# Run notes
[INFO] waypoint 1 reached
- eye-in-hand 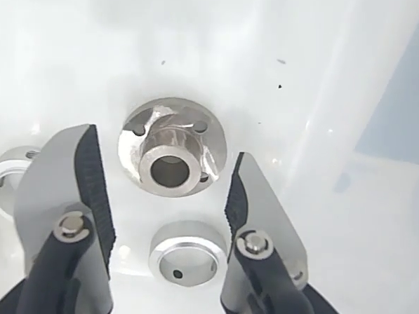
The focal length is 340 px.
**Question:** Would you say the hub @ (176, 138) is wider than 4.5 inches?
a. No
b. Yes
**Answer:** a

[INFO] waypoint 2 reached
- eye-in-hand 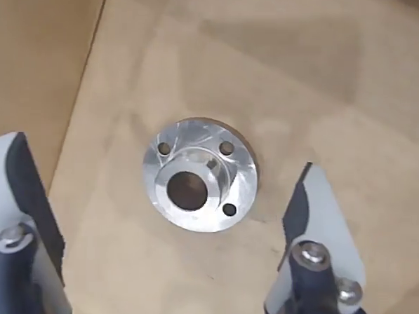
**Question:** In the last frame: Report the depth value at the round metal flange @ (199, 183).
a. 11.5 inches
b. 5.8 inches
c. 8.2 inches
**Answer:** b

